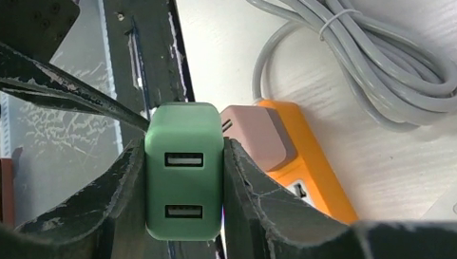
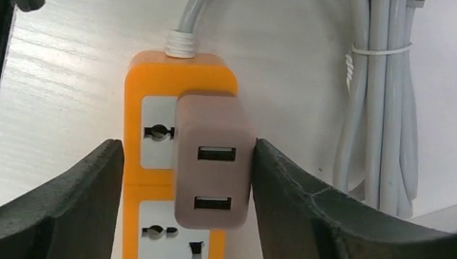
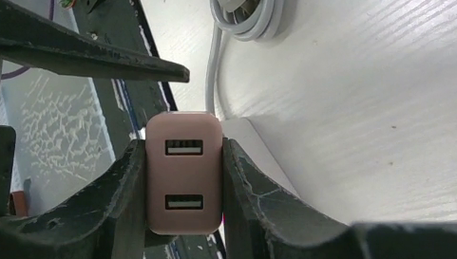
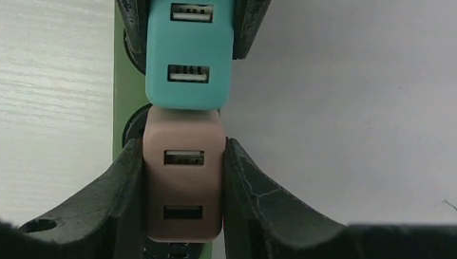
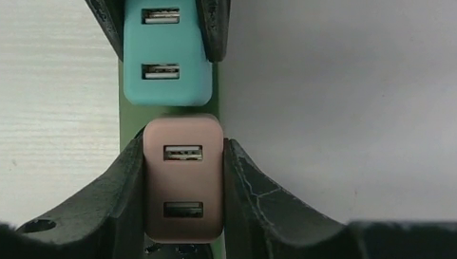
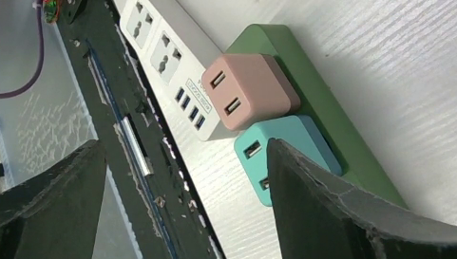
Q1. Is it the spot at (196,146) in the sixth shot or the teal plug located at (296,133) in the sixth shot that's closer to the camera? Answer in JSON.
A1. {"answer": "teal plug located at (296,133) in the sixth shot"}

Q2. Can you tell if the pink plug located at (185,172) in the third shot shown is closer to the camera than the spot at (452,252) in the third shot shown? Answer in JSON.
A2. {"answer": false}

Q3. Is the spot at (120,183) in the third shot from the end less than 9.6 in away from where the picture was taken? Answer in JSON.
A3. {"answer": true}

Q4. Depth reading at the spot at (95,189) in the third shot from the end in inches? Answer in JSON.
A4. {"answer_in": 3.7}

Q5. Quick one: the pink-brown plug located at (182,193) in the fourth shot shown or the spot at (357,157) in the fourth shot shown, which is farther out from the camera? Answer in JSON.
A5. {"answer": "spot at (357,157) in the fourth shot shown"}

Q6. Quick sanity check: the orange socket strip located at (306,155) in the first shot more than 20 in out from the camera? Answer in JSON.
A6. {"answer": false}

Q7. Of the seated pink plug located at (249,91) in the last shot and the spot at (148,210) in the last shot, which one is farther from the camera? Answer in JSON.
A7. {"answer": "spot at (148,210) in the last shot"}

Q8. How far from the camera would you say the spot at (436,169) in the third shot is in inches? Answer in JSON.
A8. {"answer_in": 8.9}

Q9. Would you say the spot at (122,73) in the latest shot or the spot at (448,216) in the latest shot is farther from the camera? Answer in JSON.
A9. {"answer": "spot at (122,73) in the latest shot"}

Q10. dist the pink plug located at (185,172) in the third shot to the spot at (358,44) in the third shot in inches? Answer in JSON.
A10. {"answer_in": 6.1}

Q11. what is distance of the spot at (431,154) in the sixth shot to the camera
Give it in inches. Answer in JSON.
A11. {"answer_in": 9.1}

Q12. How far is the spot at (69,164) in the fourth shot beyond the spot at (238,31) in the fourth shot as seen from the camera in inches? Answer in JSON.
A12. {"answer_in": 3.1}

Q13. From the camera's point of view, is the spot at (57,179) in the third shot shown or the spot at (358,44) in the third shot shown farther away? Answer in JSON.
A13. {"answer": "spot at (57,179) in the third shot shown"}

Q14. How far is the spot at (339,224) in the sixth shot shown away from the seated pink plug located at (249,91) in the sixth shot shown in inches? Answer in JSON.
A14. {"answer_in": 5.7}

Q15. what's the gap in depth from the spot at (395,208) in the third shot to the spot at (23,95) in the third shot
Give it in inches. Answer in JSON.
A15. {"answer_in": 16.1}

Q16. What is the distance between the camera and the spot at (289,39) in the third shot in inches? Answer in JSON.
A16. {"answer_in": 10.9}

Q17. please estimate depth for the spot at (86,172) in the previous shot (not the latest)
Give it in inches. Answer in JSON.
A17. {"answer_in": 8.7}

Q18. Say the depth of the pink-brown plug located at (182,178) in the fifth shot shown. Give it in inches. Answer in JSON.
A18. {"answer_in": 5.1}

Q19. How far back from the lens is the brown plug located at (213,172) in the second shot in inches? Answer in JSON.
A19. {"answer_in": 5.4}

